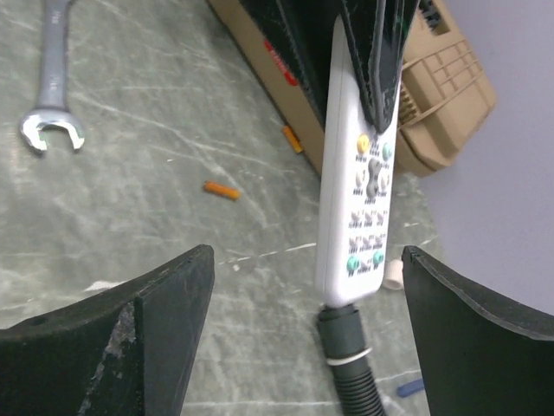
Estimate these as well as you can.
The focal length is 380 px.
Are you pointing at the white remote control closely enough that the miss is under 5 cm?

yep

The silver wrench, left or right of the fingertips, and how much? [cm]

left by 25.0

